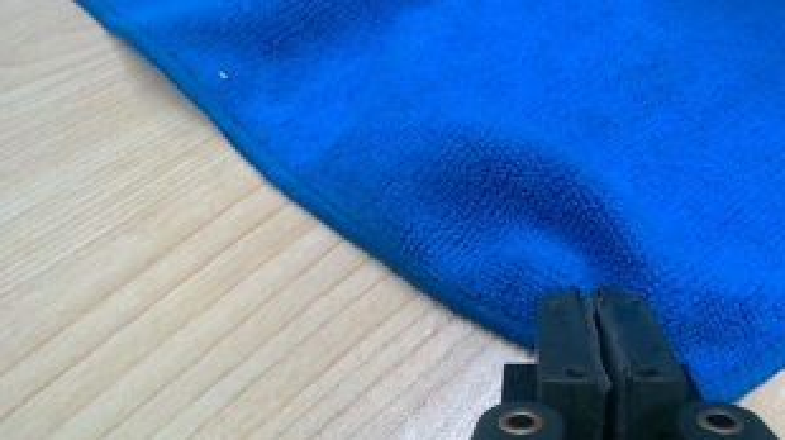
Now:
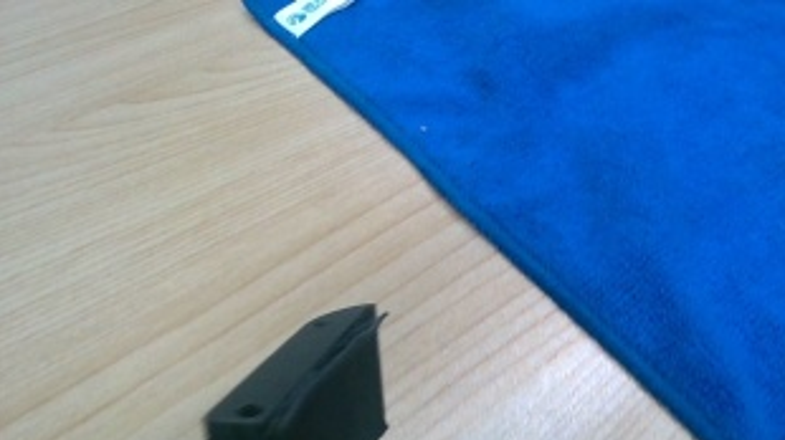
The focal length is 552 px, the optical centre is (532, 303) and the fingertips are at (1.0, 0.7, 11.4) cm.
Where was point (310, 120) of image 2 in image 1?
[131, 117]
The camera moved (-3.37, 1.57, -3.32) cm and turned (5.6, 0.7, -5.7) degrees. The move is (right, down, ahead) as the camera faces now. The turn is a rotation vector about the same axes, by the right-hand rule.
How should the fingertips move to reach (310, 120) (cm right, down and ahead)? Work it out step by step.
In image 1: (131, 117)
Lens distortion: small
Without the rotation = (131, 117) rotated by (-5.6, -0.7, 5.7) degrees = (151, 136)
Disparity in x = 151 − 310 = -159 px
Pixels from centre = 151 − 532 = -381 px
Depth = (focal length × move right − pixels from centre × move ahead) / disparity = (552 × (-3.37) − (-381) × (-3.32)) / (-159) = (-1860.24 − 1264.92) / (-159) = -3125.16 / (-159) = 19.7 cm
Right of the camera ≈ -8.0 cm
Down from the camera ≈ -6.6 cm
From the fingertips = (right, down, depth) − fingertips = (-8.0, -6.6, 19.7) − (1.0, 0.7, 11.4) = (-9.0, -7.3, 8.3) cm
Between the fingers? no
